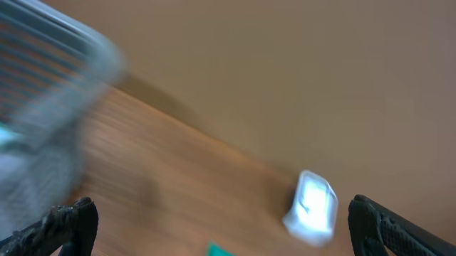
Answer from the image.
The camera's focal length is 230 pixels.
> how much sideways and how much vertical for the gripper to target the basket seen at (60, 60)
left by 0.219m and up by 0.020m
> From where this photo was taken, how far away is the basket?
roughly 0.299m
